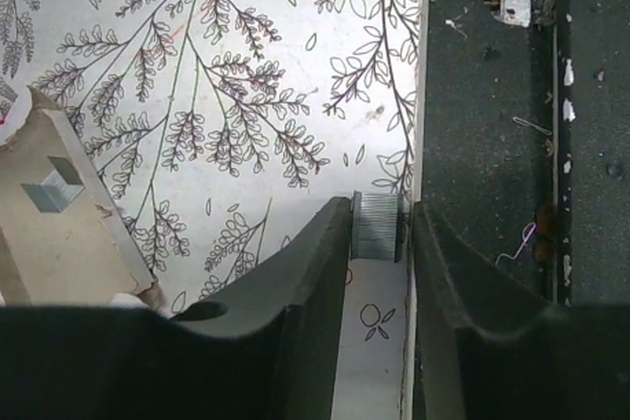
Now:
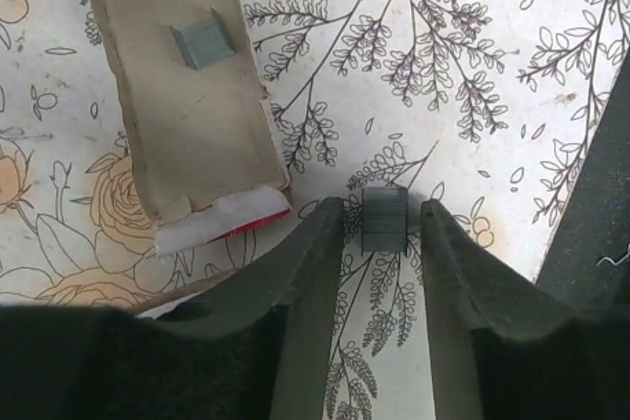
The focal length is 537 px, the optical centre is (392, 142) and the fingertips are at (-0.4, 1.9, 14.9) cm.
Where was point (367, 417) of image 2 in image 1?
out of view
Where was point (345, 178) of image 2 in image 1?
[202, 262]
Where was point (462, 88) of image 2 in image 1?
[278, 142]
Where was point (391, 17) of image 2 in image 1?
[200, 104]
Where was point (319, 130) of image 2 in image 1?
[169, 226]
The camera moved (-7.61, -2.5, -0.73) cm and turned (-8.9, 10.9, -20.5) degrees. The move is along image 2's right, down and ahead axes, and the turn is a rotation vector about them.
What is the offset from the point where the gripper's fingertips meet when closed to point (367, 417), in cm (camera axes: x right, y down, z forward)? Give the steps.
Same point in image 1: out of view, so can't triangulate
Estimated depth ≈ 15.2 cm
Right of the camera = (x - centre x) × depth / focal length = (367 - 392) × 15.2 / 537 = -0.7 cm
Down from the camera = (y - centre y) × depth / focal length = (417 - 142) × 15.2 / 537 = 7.8 cm
From the fingertips = (right, down, depth) - fingertips = (-0.7, 7.8, 15.2) - (-0.4, 1.9, 14.9) = (-0.3, 5.9, 0.3) cm
Is that point where the fingertips would close? no
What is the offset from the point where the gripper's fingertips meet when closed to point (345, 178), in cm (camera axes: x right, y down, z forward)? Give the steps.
Same point in image 1: (202, 262)
Lens distortion: small
With the camera's turn undone = (202, 262) rotated by (8.9, -10.9, 20.5) degrees = (64, 87)
Disparity in x = 64 - 345 = -281 px
Pixels from centre = 64 - 392 = -328 px
Depth = (focal length × move right - pixels from centre × move ahead) / disparity = (537 × (-7.61) - (-328) × (-0.73)) / (-281) = (-4086.57 - 239.44) / (-281) = -4326.01 / (-281) = 15.4 cm
Right of the camera = (x - centre x) × depth / focal length = (345 - 392) × 15.4 / 537 = -1.3 cm
Down from the camera = (y - centre y) × depth / focal length = (178 - 142) × 15.4 / 537 = 1.0 cm
From the fingertips = (right, down, depth) - fingertips = (-1.3, 1.0, 15.4) - (-0.4, 1.9, 14.9) = (-0.9, -0.9, 0.5) cm
Is that point where the fingertips would close? maybe
